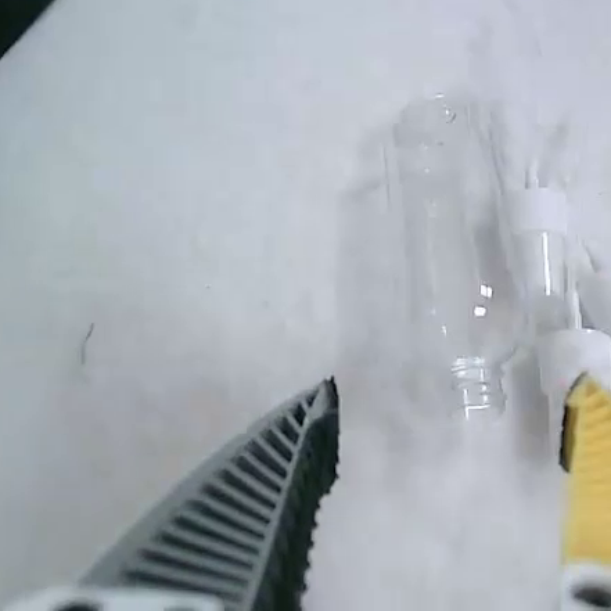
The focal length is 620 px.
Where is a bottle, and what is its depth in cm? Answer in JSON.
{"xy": [464, 306], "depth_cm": 22.9}
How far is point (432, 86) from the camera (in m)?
0.291
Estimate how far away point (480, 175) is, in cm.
26.1
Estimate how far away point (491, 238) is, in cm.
24.3
